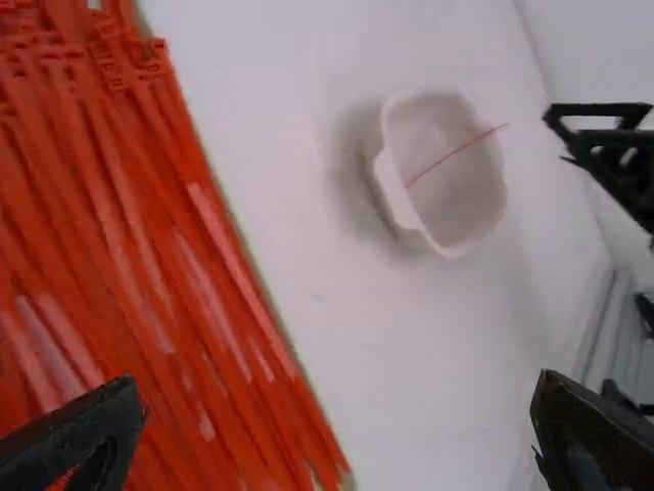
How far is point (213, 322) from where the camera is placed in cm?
20.0

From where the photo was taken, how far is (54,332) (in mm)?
152

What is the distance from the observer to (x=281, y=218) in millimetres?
259

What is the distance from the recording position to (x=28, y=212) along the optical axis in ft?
0.505

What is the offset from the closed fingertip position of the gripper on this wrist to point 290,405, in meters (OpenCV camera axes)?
(-0.026, 0.052, 0.126)

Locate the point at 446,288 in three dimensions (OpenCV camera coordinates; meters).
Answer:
(0.104, 0.037, 0.377)

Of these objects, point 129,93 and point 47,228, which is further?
point 129,93

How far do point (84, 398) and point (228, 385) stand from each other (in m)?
0.127

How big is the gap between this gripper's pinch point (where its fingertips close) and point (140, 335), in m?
0.117

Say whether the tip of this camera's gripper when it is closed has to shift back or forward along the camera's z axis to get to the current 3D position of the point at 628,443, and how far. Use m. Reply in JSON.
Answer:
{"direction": "back", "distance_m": 0.030}

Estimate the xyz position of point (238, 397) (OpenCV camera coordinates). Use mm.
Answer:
(-49, 74, 200)

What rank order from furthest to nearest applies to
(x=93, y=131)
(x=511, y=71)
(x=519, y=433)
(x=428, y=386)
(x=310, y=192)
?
(x=511, y=71) > (x=519, y=433) > (x=428, y=386) > (x=310, y=192) > (x=93, y=131)

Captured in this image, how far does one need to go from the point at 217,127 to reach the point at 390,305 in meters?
0.181

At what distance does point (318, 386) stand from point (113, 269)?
13.7cm

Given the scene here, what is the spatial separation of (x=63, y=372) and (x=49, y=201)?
0.225 ft

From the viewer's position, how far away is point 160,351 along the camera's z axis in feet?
0.587

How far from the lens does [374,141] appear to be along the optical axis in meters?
0.299

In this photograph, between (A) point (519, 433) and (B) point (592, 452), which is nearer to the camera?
(B) point (592, 452)

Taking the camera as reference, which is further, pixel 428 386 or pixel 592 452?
pixel 428 386

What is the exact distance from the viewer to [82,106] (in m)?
0.178

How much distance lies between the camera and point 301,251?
265 millimetres

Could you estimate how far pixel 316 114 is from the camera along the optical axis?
1.009 feet

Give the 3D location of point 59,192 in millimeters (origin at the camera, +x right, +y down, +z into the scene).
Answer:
(-114, -23, 163)

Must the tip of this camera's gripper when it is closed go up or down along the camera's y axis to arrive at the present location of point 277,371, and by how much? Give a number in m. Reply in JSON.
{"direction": "down", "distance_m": 0.033}

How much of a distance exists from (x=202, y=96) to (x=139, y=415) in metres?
0.199

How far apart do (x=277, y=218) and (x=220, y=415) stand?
12.1 cm

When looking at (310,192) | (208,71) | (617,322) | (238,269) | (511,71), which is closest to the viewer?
(238,269)
